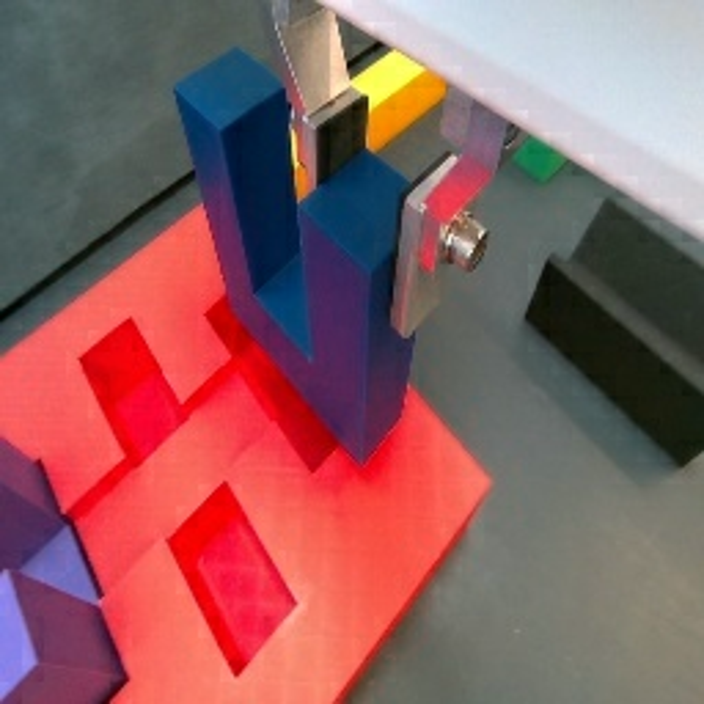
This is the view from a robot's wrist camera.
Q1. How far off is the spot at pixel (x=86, y=375) from whoever took this picture in cm? Roughly is fine. Tell me briefly.
A1. Looks like 25 centimeters.

Q2. I need to know: is the spot at pixel (x=328, y=457) nearer the camera than the spot at pixel (x=61, y=292) is? Return a boolean.
A2. true

Q3. Which is closer to the camera if you compare the spot at pixel (x=290, y=617) and the spot at pixel (x=620, y=287)? Answer in a sentence.
A3. The spot at pixel (x=290, y=617) is in front.

Q4. please estimate depth for the spot at pixel (x=526, y=361)
Report lengths in cm. Roughly is fine. Answer in a sentence.
A4. That's 30 centimeters.

